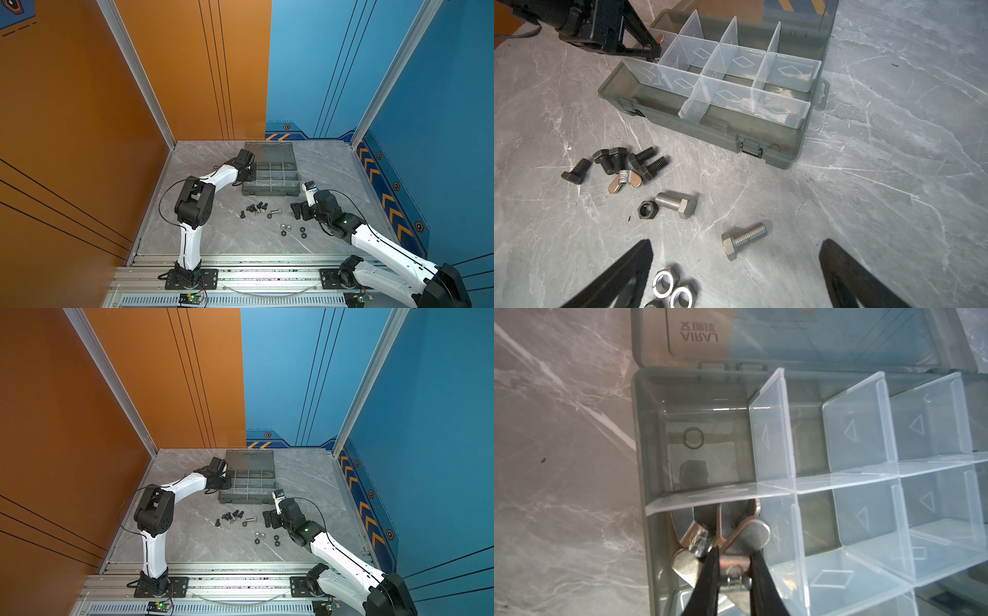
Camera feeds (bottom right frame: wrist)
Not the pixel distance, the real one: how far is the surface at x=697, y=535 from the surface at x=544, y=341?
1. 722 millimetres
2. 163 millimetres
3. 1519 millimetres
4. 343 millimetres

2

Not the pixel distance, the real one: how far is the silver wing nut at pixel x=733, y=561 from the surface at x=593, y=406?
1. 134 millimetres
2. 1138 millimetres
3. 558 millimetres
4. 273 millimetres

1

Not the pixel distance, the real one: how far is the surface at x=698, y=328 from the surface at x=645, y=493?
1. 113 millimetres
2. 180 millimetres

1

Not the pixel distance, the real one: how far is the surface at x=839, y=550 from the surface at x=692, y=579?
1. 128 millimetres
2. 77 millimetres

1

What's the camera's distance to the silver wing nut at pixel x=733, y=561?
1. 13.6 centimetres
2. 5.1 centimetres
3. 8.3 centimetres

3

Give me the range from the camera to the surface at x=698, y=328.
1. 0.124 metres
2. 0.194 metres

1

